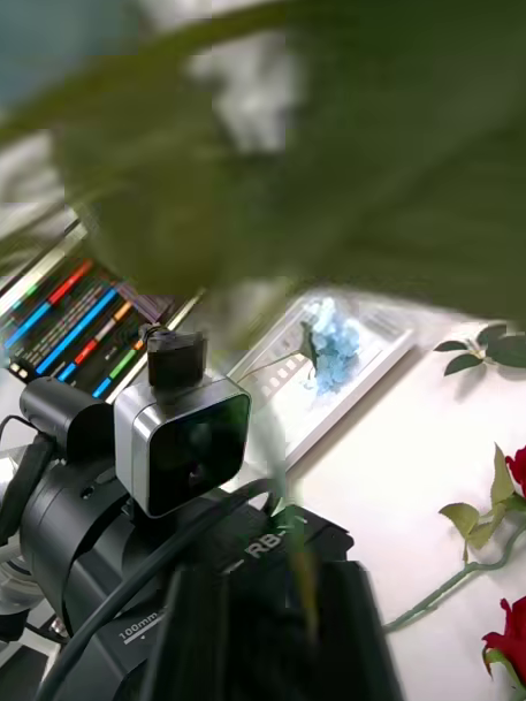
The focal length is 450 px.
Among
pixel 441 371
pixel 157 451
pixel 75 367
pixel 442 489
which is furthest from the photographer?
pixel 75 367

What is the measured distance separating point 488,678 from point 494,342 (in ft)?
1.25

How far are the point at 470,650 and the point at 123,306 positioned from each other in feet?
6.65

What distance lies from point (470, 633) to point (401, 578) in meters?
0.09

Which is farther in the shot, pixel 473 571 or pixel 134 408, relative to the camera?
pixel 473 571

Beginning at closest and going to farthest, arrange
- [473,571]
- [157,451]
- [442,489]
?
[157,451] < [473,571] < [442,489]

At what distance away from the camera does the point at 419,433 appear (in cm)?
59.6

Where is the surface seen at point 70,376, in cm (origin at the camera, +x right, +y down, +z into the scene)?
(-88.2, 12.2, 206.8)

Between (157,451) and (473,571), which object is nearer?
(157,451)

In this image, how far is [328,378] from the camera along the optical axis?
793mm

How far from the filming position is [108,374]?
2.12 meters

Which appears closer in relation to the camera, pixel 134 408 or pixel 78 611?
pixel 134 408

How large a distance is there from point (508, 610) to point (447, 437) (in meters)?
0.25

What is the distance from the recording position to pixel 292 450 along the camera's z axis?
0.71 meters

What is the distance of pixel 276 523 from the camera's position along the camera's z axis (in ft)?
0.58

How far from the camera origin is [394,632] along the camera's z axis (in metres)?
0.44

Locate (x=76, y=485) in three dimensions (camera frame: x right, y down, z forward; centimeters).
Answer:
(-9.0, 6.5, 21.7)

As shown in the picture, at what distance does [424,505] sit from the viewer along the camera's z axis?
514 mm

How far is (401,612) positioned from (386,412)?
28.5cm

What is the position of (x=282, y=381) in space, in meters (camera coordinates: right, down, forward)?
(0.041, 0.065, 0.952)

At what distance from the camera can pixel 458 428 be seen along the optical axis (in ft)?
1.81

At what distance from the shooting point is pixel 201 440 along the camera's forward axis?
6.28 inches

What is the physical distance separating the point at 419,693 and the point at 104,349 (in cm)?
196.6
